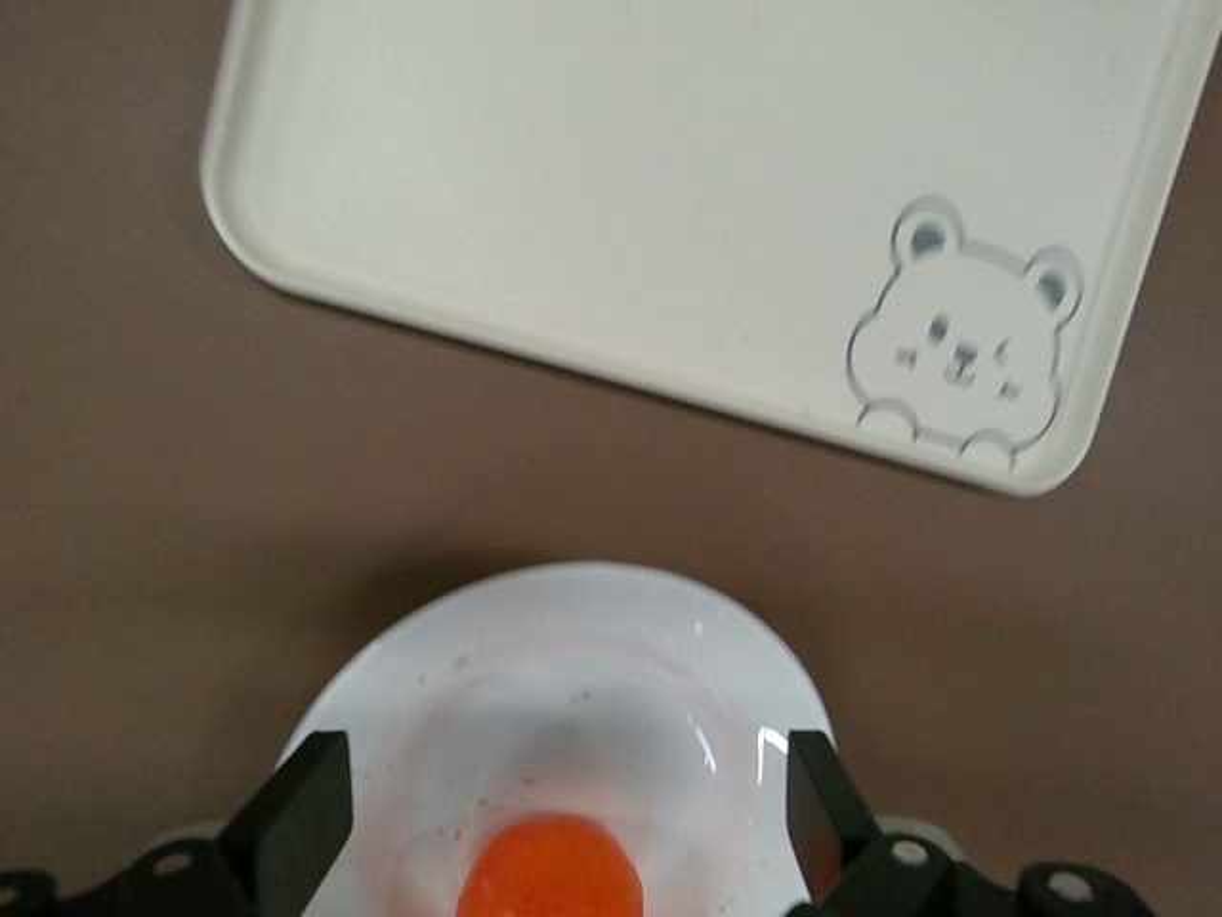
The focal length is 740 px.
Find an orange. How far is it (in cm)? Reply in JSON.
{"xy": [554, 872], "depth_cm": 28.1}
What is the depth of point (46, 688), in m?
0.26
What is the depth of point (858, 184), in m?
0.30
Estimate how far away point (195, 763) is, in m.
0.27
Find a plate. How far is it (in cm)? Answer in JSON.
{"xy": [573, 640], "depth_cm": 29.4}
